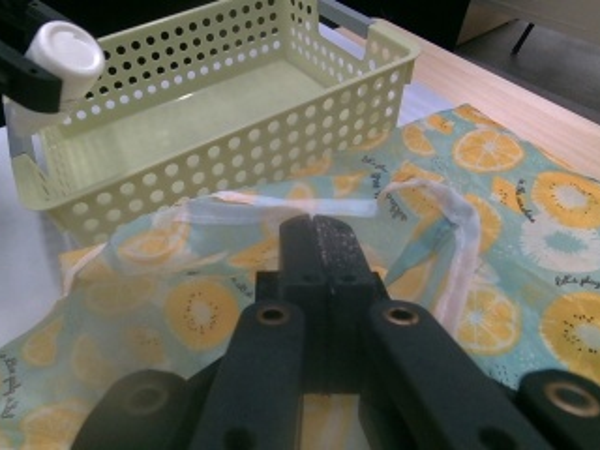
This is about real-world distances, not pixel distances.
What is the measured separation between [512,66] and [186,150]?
6.071 feet

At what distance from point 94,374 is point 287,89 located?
0.326 meters

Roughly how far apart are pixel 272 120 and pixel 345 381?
0.711ft

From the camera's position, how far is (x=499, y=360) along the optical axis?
0.228 metres

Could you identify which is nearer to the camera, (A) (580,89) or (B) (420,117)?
(B) (420,117)

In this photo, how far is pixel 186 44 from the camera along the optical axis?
0.409 meters

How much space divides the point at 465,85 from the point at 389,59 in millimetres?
157

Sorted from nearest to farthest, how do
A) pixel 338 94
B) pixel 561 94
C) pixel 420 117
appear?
1. pixel 338 94
2. pixel 420 117
3. pixel 561 94

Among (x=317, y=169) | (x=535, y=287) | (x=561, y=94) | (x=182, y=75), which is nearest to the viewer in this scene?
(x=535, y=287)

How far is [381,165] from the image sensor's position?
1.063 ft

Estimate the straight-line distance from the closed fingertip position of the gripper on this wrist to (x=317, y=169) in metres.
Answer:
0.216

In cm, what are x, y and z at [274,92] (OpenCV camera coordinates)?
(-2.7, -14.0, 43.1)

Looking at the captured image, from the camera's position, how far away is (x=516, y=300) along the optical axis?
0.816 feet

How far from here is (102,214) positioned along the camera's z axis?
246 mm

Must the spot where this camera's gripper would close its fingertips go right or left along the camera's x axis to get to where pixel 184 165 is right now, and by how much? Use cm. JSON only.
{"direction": "left", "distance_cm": 7.6}

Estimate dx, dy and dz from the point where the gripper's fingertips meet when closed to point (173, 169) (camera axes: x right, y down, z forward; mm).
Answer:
(-82, -41, 140)

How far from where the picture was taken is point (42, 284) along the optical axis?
0.289m

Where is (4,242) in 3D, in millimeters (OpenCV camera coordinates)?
(-242, 15, 318)

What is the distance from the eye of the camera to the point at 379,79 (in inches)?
11.76

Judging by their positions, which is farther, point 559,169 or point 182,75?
point 182,75

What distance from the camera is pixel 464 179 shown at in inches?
11.92

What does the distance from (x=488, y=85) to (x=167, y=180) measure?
1.179ft

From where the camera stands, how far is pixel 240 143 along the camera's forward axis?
0.269 metres

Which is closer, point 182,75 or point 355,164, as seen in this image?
point 355,164

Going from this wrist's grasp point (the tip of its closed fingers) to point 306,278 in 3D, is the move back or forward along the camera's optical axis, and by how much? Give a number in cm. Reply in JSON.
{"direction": "back", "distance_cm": 3.0}

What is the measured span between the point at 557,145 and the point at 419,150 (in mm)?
139

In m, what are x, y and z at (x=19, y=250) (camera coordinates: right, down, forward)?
(-0.225, 0.020, 0.312)
